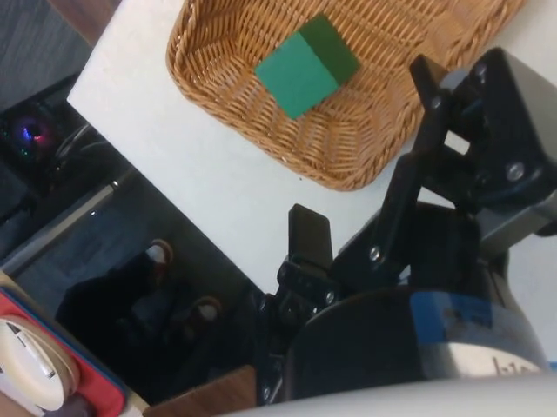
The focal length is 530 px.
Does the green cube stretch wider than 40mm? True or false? True
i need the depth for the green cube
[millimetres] 376mm
